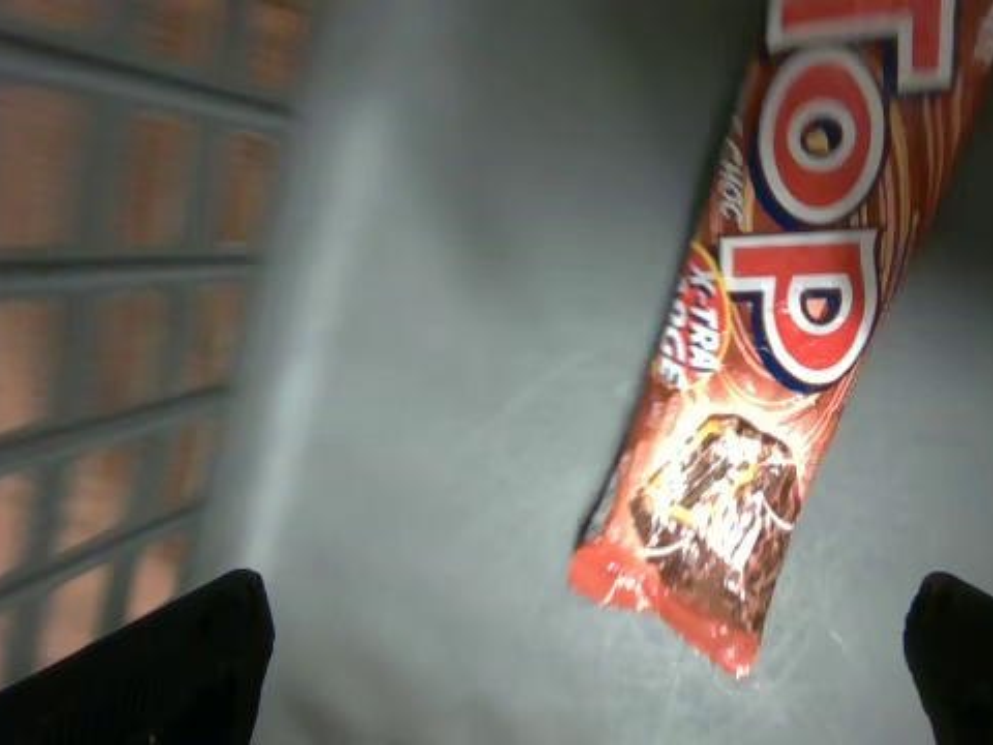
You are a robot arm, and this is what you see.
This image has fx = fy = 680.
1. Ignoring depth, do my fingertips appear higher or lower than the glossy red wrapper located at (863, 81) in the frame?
lower
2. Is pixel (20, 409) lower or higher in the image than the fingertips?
higher
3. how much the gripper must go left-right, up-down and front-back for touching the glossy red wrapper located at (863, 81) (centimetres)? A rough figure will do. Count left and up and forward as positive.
(-5, +7, +7)
